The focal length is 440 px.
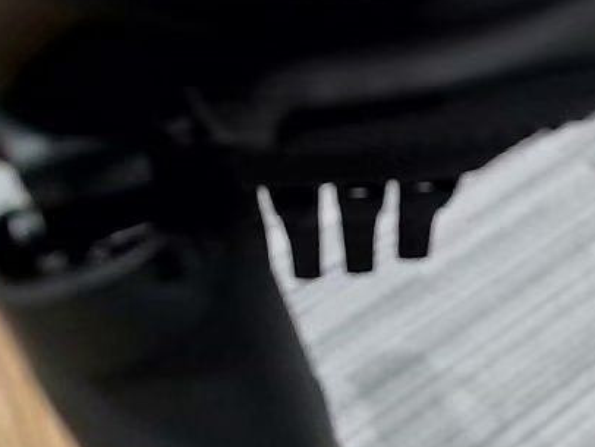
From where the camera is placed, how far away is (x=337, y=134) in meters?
0.067

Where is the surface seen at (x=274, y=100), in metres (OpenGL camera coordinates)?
(-0.003, 0.017, -0.065)

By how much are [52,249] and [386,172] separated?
5.5 cm

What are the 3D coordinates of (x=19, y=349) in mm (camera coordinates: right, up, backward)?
(-47, -22, -81)

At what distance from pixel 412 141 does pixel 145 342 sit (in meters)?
0.053

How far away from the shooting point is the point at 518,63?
60 mm

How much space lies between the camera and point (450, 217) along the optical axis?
65.4cm

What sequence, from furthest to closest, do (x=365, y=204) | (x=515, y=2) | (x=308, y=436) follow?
1. (x=365, y=204)
2. (x=308, y=436)
3. (x=515, y=2)

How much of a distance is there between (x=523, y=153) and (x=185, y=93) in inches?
28.55

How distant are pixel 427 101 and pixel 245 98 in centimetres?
2.6

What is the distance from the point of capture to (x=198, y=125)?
0.067m

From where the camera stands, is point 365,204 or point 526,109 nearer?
point 526,109

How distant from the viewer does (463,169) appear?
3.11 inches

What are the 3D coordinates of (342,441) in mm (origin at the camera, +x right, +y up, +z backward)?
(56, -276, -534)

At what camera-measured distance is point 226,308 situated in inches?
3.02

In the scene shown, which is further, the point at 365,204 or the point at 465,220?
the point at 465,220

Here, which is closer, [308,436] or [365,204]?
[308,436]

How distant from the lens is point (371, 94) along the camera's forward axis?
0.064 metres

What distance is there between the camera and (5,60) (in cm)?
7.0

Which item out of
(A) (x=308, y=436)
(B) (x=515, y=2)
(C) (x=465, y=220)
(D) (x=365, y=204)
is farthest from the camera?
(C) (x=465, y=220)

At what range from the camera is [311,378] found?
96mm

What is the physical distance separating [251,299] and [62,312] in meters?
0.029
